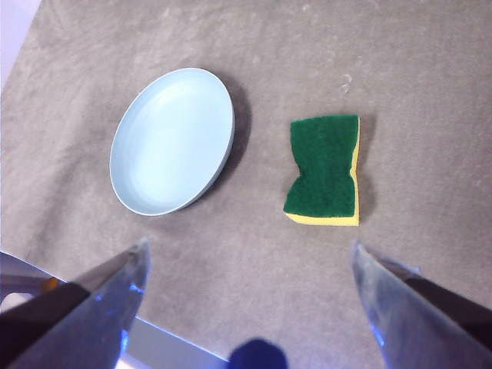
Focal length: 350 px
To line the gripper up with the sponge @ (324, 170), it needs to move three inches to the right.
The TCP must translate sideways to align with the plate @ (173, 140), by four inches to the left.
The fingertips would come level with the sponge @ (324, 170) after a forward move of seven inches.
